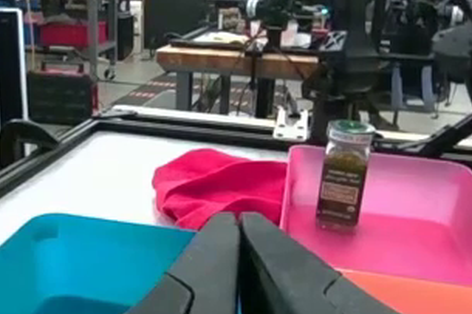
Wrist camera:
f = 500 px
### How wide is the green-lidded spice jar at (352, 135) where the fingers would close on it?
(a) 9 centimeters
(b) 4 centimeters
b

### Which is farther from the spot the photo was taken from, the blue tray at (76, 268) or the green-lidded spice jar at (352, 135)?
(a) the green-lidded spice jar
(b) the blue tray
a

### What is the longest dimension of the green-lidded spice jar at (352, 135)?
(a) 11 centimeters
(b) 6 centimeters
a

